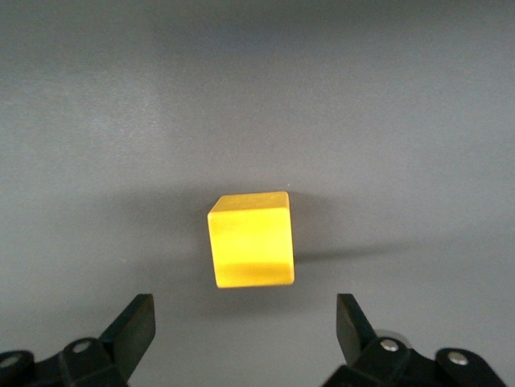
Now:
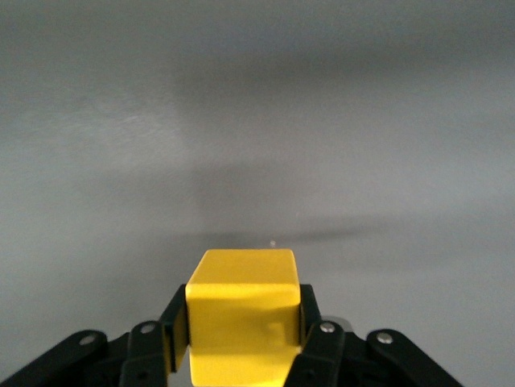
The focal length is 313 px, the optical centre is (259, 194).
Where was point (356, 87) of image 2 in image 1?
[356, 33]
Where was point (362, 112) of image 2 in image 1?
[363, 62]
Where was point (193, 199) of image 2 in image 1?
[169, 165]
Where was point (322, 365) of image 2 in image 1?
on the gripper
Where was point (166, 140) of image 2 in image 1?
[139, 96]
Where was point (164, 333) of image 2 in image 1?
on the gripper
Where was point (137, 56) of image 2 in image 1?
out of view
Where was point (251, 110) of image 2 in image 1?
[235, 61]
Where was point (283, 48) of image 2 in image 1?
out of view
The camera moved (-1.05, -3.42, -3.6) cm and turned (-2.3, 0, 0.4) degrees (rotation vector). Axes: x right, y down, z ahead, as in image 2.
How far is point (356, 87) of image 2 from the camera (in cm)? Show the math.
Match in image 1: (356, 33)
Lens distortion: small
Corrected for the turn = (356, 33) rotated by (2.3, 0, -0.4) degrees = (357, 16)
Parallax in y = 16 - 87 = -71 px
Pixels from centre = 16 - 194 = -178 px
Depth = (focal length × move down - pixels from centre × move ahead) / parallax = (313 × (-3.42) - (-178) × (-3.6)) / (-71) = (-1070.46 - 640.8) / (-71) = -1711.26 / (-71) = 24.1 cm
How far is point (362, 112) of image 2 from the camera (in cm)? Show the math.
Match in image 1: (363, 62)
Lens distortion: small
Corrected for the turn = (363, 62) rotated by (2.3, 0, -0.4) degrees = (364, 46)
Parallax in y = 46 - 112 = -66 px
Pixels from centre = 46 - 194 = -148 px
Depth = (focal length × move down - pixels from centre × move ahead) / parallax = (313 × (-3.42) - (-148) × (-3.6)) / (-66) = (-1070.46 - 532.8) / (-66) = -1603.26 / (-66) = 24.3 cm
